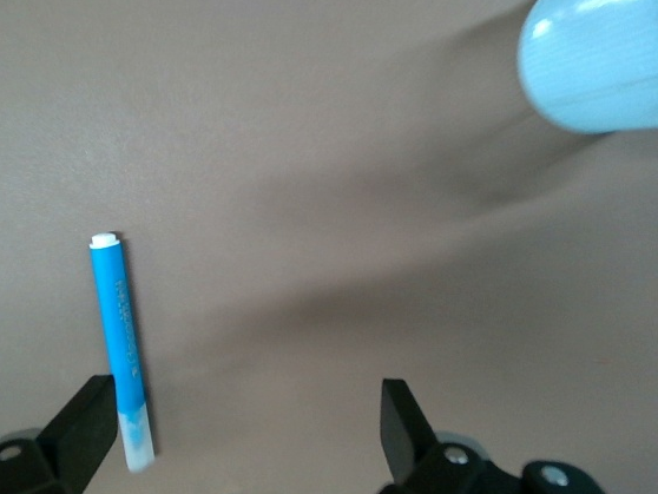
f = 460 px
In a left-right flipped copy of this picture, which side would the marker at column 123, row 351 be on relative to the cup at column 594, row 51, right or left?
right
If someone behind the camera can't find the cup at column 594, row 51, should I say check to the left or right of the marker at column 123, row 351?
right
